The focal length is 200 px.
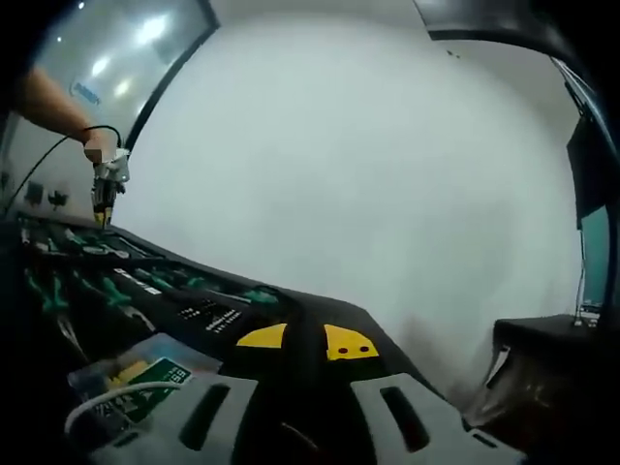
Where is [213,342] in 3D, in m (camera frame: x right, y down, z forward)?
(-0.084, 0.099, 0.150)

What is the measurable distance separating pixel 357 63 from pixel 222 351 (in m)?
1.09

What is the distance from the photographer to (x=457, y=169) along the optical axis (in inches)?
24.42

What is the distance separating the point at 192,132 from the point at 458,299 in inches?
49.84

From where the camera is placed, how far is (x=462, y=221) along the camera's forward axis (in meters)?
0.60

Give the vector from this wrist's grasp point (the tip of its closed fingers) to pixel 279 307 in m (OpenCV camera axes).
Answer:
(-0.056, 0.064, 0.176)

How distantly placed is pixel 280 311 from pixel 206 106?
914 mm

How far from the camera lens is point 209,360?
120mm

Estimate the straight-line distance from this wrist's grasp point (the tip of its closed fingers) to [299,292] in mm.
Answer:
494

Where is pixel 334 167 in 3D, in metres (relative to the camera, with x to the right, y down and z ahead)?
(0.088, -0.214, 0.651)

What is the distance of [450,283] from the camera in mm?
585

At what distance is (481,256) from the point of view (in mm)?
581

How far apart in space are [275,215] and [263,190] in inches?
3.77

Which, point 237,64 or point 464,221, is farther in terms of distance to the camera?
point 237,64

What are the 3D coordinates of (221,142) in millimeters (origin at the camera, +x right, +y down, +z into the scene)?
(-335, -344, 689)

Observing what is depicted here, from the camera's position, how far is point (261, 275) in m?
0.63

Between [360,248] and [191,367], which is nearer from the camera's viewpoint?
[191,367]

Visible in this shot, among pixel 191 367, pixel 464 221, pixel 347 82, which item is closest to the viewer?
pixel 191 367

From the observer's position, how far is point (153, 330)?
0.403 feet

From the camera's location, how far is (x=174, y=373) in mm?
87

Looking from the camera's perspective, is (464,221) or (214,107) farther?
(214,107)

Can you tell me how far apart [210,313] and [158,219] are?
27.57 inches

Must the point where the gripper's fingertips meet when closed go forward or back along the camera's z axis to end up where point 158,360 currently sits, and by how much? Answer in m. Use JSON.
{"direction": "back", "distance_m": 0.037}

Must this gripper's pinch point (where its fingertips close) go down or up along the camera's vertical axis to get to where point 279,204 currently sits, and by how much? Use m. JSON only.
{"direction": "up", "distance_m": 0.141}

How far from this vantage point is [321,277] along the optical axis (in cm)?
62.1

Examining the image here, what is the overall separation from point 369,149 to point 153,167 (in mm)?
923

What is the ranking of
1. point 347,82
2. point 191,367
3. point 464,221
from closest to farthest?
point 191,367, point 464,221, point 347,82
